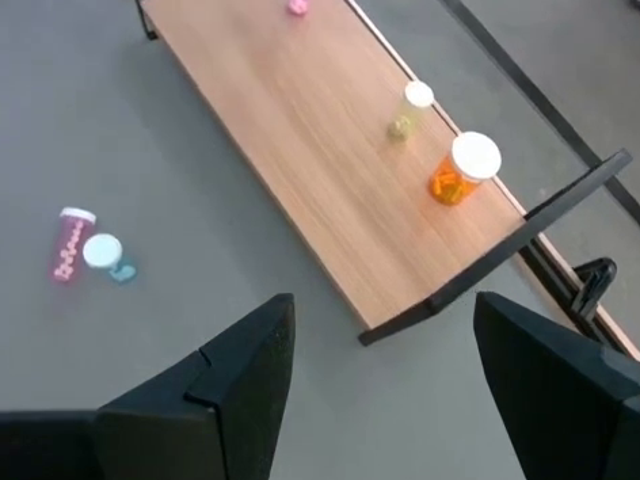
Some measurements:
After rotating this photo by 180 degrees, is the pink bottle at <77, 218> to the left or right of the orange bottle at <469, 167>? right
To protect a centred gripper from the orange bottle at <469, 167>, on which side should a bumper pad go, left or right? right
